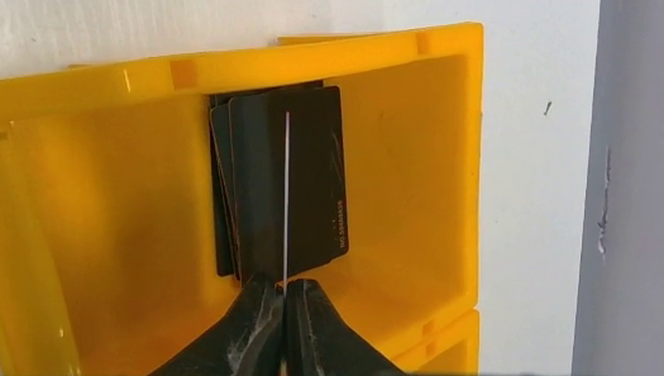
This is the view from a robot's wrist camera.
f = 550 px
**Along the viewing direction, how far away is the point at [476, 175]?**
Approximately 0.222m.

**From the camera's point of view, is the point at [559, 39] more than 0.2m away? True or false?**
True.

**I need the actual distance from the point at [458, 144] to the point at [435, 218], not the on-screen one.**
Approximately 0.034m.

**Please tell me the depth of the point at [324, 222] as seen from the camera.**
Approximately 0.262m.

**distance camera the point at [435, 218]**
Approximately 0.233m.

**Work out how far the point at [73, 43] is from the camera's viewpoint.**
Approximately 0.184m.

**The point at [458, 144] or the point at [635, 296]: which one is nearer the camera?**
The point at [458, 144].

